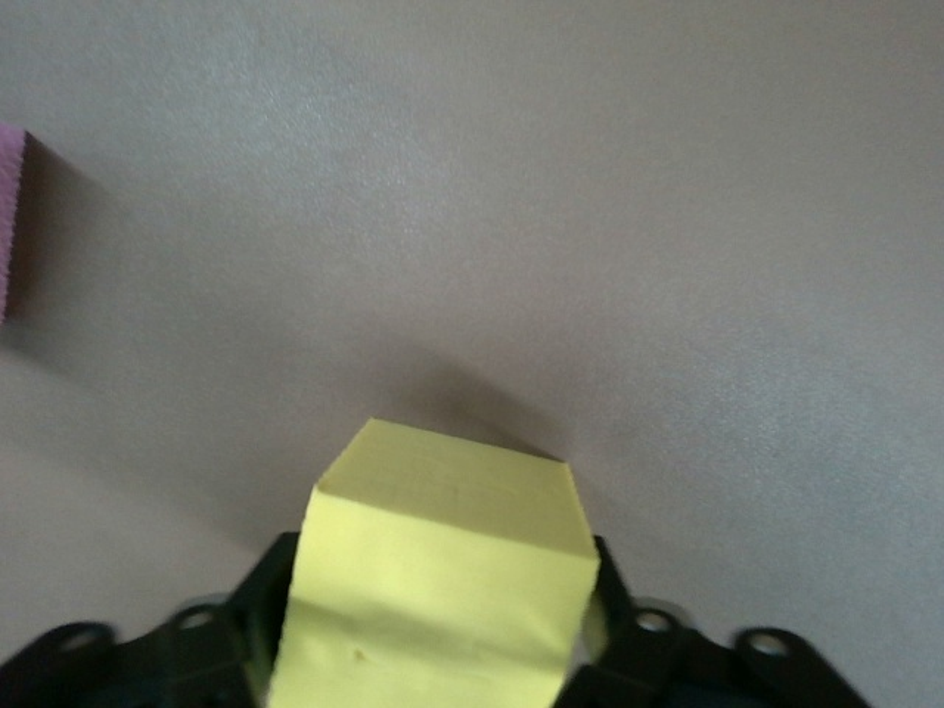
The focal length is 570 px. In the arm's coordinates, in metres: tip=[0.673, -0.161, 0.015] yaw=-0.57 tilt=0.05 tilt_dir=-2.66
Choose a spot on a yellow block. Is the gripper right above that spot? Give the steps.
Yellow block: pixel (435, 567)
Where the gripper would land: (440, 576)
Offset right in the image: about 0.003 m
Offset up in the image: about 0.025 m
Image right, in the arm's axes = (cos(yaw), sin(yaw)) = (cos(-0.57), sin(-0.57)) = (0.842, -0.540)
Image up, in the arm's axes = (-sin(yaw), cos(yaw)) = (0.540, 0.842)
Move = offset right * image right + offset up * image up = 0.003 * (0.842, -0.540) + 0.025 * (0.540, 0.842) = (0.016, 0.019) m
Goal = tip + move = (0.673, -0.161) + (0.016, 0.019) = (0.689, -0.142) m
Distance to move = sqrt(0.016^2 + 0.019^2) = 0.025 m
Lined up (within 0.02 m)? 0.025 >= 0.02, so no
